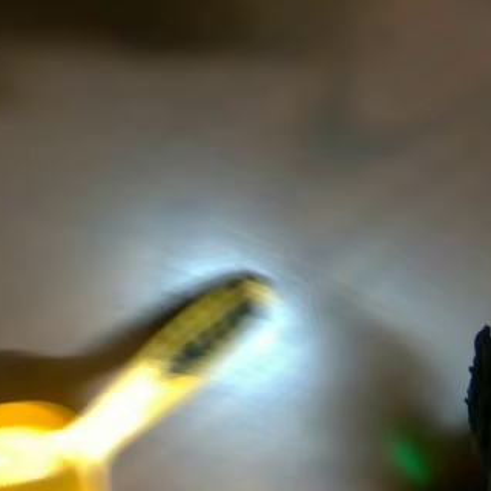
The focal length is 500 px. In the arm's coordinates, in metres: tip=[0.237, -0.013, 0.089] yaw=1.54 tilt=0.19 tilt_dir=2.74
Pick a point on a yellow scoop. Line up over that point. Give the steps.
Yellow scoop: pixel (51, 448)
Going straight down, the gripper lands at: (188, 245)
Error right in the picture ~ -0.056 m
Error up in the picture ~ -0.083 m
Picture right, in the arm's axes = (cos(yaw), sin(yaw)) = (cos(1.54), sin(1.54)) = (0.031, 1.000)
Picture up, in the arm's axes = (-sin(yaw), cos(yaw)) = (-1.000, 0.031)
Move = error right * picture right + error up * picture up = -0.056 * (0.031, 1.000) + (-0.083) * (-1.000, 0.031) = (0.081, -0.059) m
New position = tip + move = (0.237, -0.013) + (0.081, -0.059) = (0.318, -0.072) m
Length of the move = sqrt(0.081**2 + (-0.059)**2) = 0.100 m
Lined up before the move (within 0.02 m)? 0.100 >= 0.02, so no
